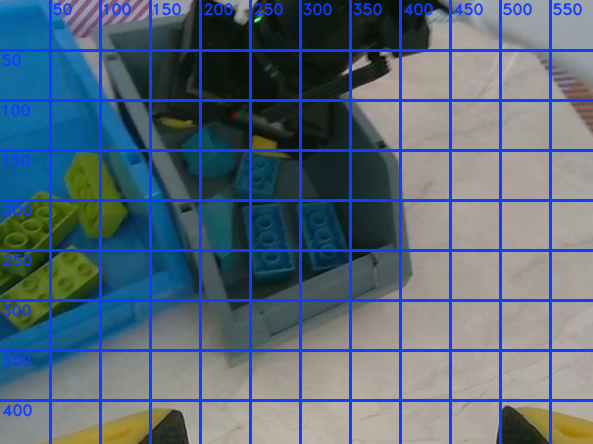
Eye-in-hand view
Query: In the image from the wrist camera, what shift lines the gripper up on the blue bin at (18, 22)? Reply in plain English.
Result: The horizontal and vertical correction to target the blue bin at (18, 22) is 23.4 cm to the left and 7.3 cm up.
